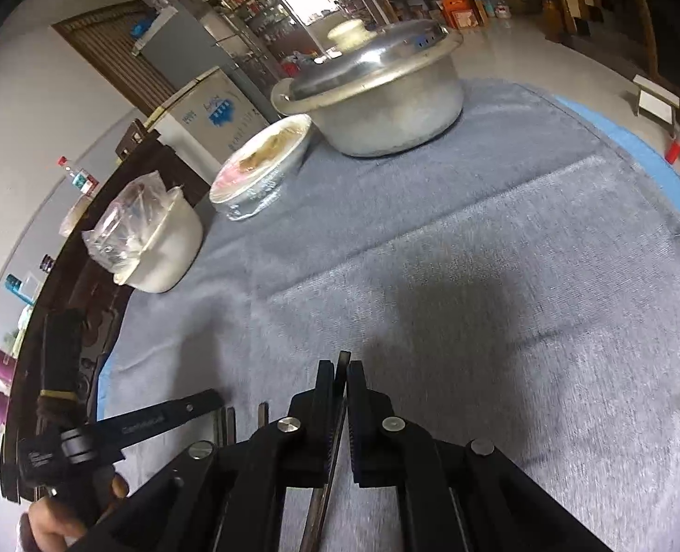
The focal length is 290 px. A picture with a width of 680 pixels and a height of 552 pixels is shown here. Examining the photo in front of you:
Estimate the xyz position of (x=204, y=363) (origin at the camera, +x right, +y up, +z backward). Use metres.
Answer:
(-0.137, -0.087, -0.258)

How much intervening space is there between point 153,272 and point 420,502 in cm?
41.4

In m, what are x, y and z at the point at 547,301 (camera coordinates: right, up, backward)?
(0.125, -0.013, -0.138)

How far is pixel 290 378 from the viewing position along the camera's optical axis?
7.90 inches

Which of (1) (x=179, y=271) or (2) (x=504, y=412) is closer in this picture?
(2) (x=504, y=412)

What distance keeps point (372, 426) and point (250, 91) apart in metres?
2.780

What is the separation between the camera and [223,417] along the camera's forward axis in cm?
20.9

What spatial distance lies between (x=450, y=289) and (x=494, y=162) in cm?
13.2

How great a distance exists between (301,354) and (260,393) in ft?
0.154

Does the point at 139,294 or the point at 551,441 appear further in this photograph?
the point at 139,294

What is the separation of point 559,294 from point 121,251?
1.529 feet

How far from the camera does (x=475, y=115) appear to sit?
0.850 feet

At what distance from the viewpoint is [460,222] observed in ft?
0.653

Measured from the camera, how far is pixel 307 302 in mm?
231

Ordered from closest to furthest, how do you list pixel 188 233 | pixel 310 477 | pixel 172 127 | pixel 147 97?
pixel 310 477 → pixel 188 233 → pixel 172 127 → pixel 147 97

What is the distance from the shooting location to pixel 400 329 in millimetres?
179

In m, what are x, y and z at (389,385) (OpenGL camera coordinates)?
(0.030, -0.066, -0.162)

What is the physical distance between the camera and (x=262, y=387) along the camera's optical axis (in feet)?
0.681

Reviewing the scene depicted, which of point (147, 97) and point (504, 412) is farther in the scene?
point (147, 97)

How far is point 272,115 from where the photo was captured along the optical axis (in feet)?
7.737

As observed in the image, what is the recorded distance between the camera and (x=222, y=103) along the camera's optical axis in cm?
166.8

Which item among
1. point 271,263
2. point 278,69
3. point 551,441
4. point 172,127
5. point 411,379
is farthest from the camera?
point 278,69

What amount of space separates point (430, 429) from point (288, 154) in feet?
1.121
